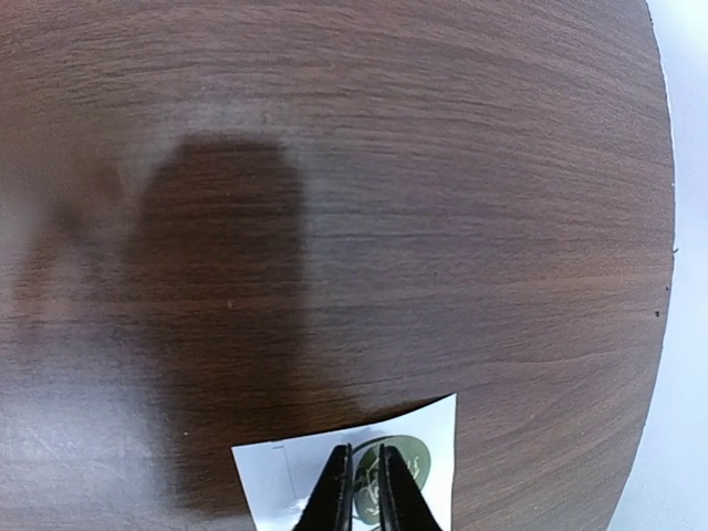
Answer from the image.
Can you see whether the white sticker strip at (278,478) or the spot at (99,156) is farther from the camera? That's the white sticker strip at (278,478).
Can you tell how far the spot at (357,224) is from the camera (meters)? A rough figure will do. The depth is 0.09 meters.
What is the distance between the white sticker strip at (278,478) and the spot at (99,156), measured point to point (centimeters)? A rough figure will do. 9 centimeters
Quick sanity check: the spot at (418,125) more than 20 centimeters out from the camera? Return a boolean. false
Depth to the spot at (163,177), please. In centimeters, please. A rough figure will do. Depth: 8 centimeters.
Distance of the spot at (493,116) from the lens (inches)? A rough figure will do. It's about 4 inches away.
